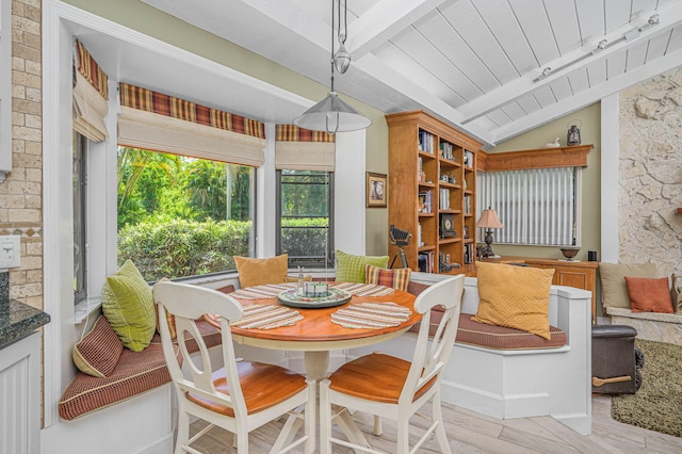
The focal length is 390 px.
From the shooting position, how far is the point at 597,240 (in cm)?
509

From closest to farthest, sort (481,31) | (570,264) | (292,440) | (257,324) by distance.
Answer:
(257,324) → (292,440) → (481,31) → (570,264)

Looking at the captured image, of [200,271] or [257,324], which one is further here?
[200,271]

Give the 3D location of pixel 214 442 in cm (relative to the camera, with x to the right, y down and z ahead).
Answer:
(-68, 116, 208)

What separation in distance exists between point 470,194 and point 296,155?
272 centimetres

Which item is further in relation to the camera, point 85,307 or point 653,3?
point 653,3

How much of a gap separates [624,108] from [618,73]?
45cm

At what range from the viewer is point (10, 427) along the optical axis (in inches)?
43.3

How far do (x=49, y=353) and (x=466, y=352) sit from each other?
230 cm

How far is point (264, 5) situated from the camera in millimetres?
2154

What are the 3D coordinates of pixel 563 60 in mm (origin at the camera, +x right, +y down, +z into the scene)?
(2234, -1677, 3891)

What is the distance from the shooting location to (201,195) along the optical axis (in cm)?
319

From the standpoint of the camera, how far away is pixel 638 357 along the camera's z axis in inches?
114

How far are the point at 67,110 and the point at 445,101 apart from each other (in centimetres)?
351

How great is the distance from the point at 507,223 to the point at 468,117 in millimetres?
2050

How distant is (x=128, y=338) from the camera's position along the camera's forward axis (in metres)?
2.06

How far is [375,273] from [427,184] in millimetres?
1395

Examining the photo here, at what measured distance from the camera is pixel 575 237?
5.22m

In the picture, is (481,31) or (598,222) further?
(598,222)

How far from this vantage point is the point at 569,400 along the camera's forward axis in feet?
8.19

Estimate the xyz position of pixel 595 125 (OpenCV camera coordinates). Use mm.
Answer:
(3348, -1341, 5098)

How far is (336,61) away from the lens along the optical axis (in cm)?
205

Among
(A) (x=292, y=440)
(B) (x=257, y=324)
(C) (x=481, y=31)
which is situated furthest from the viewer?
(C) (x=481, y=31)
